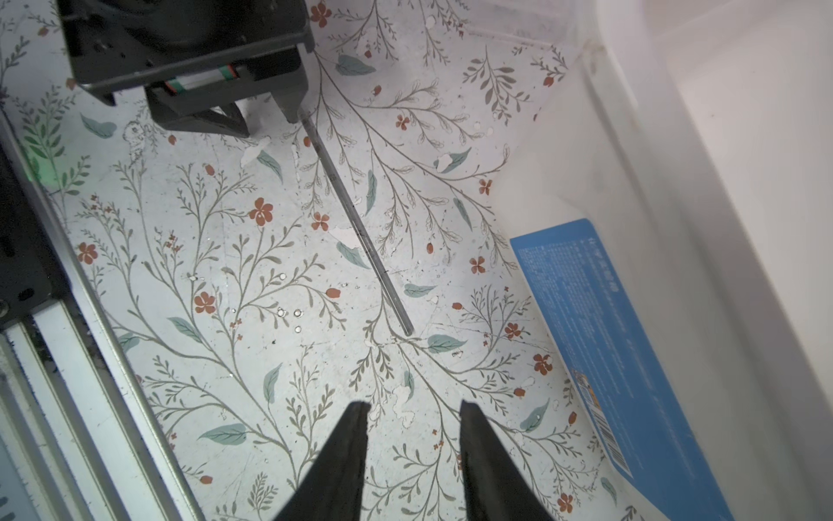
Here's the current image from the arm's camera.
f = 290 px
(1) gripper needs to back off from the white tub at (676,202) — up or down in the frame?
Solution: down
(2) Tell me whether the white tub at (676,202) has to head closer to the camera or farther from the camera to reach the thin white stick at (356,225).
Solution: farther
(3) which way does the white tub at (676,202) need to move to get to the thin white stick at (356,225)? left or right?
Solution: left
